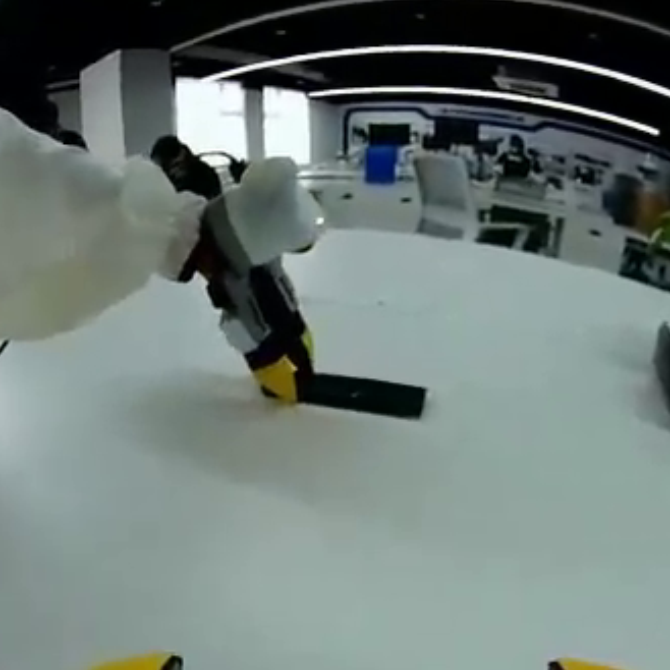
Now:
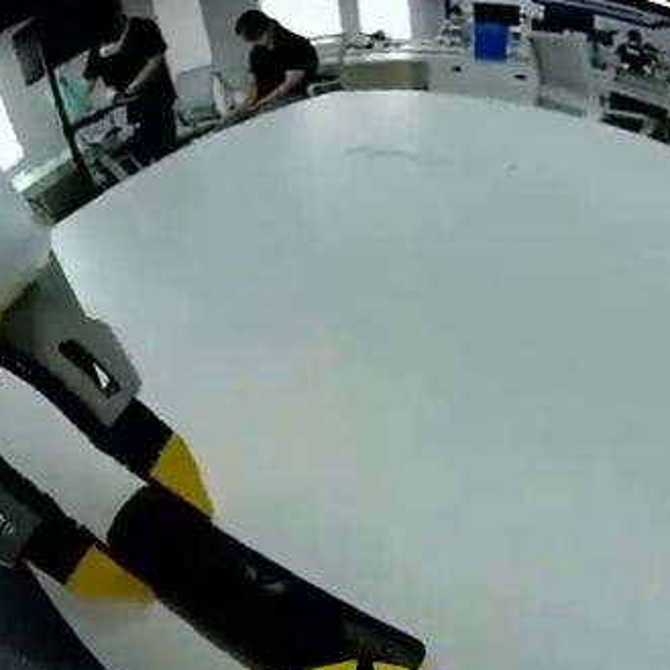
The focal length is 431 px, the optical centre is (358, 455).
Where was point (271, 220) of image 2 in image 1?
[171, 366]
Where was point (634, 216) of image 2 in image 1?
[484, 335]
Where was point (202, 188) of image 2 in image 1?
[112, 329]
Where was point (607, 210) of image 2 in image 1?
[460, 333]
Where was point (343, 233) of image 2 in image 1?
[229, 379]
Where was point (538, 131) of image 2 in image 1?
[416, 260]
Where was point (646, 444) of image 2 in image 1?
[478, 527]
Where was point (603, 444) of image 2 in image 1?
[439, 533]
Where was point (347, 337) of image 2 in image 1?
[231, 469]
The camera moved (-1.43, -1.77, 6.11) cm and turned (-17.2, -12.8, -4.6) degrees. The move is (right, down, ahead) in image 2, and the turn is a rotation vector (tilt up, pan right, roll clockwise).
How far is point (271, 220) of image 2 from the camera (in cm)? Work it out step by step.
Same point in image 1: (171, 366)
Lens distortion: too large to triangulate
Depth by eye: about 36.4 cm
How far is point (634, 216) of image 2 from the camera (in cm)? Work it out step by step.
Same point in image 1: (484, 335)
Lens distortion: too large to triangulate
Depth by eye: about 33.0 cm
